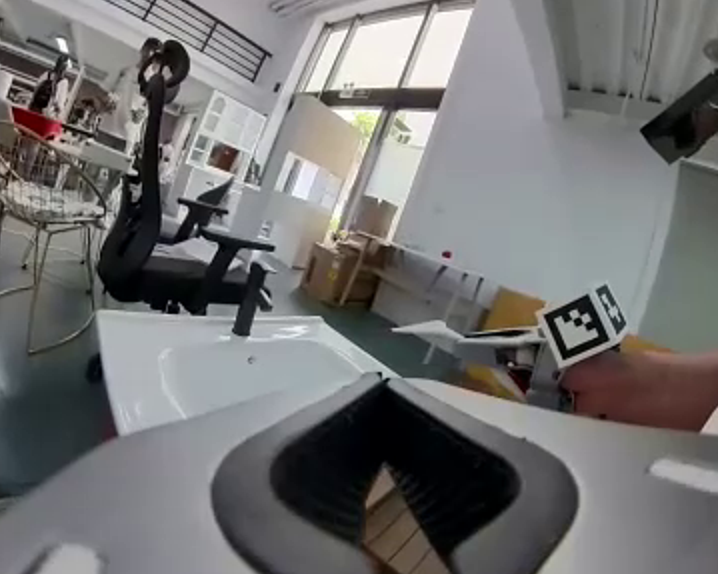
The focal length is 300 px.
* **more distant of the spot at (195, 25) / the spot at (523, 9):** the spot at (195, 25)
* **more remote of the spot at (383, 331) and the spot at (311, 205):** the spot at (311, 205)
* **the spot at (627, 403) distance from viewpoint:** 0.26 m
